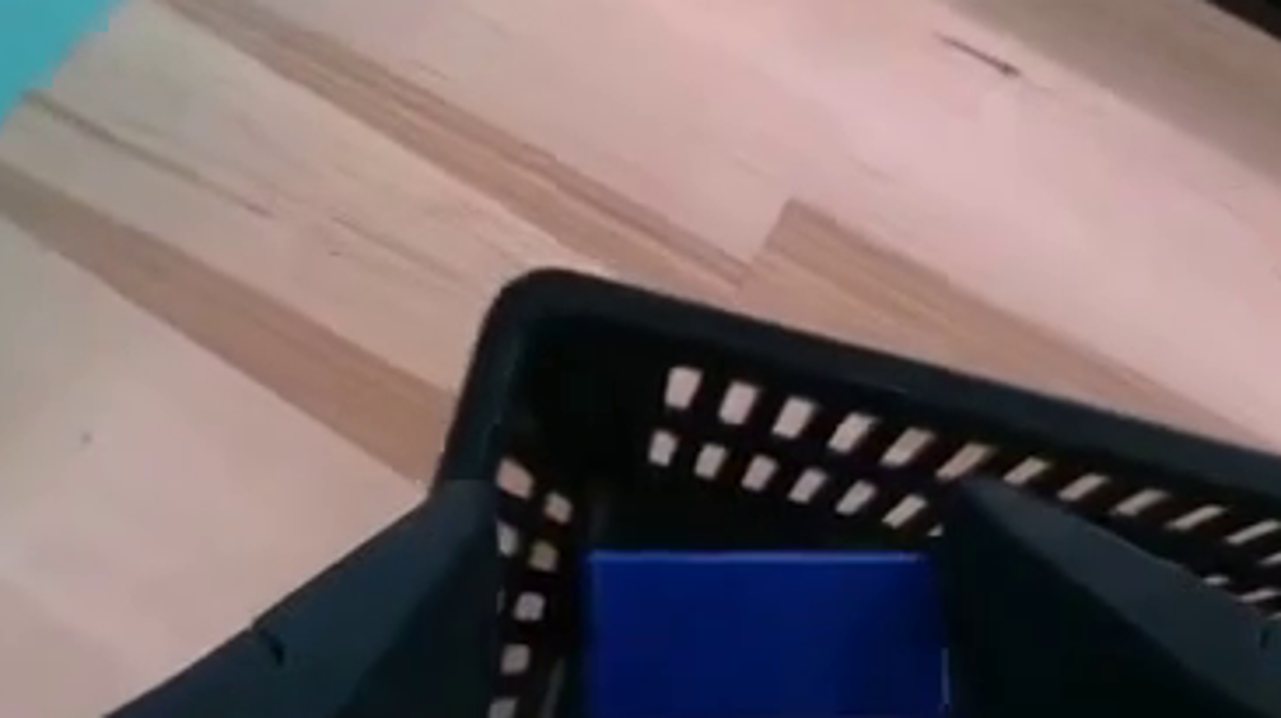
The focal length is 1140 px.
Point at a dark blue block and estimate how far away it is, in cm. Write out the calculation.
Pixel: (740, 639)
Edges: (586, 640), (943, 640)
Span in pixels = 943 - 586 = 357 px
Actual span ≈ 3.3 cm
Distance from the camera = focal length × actual span / span in pixels = 1140 × 3.3 / 357 = 10.5 cm
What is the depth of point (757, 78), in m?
0.188
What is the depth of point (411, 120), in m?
0.185
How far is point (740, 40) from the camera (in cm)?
19.0
